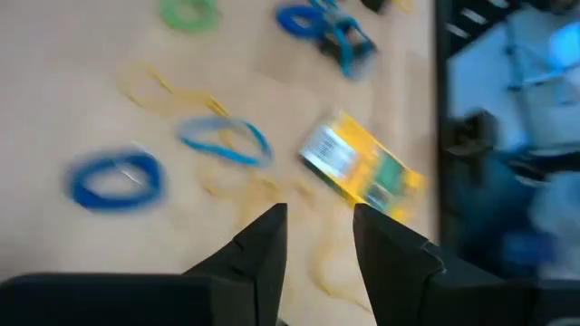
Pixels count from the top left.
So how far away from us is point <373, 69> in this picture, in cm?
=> 35.1 centimetres
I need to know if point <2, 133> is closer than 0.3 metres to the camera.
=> yes
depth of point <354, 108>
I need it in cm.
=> 31.9 centimetres
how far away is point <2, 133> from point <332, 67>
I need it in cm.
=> 28.4 centimetres
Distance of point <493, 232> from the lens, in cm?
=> 32.8 centimetres
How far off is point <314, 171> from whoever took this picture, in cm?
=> 27.4 centimetres
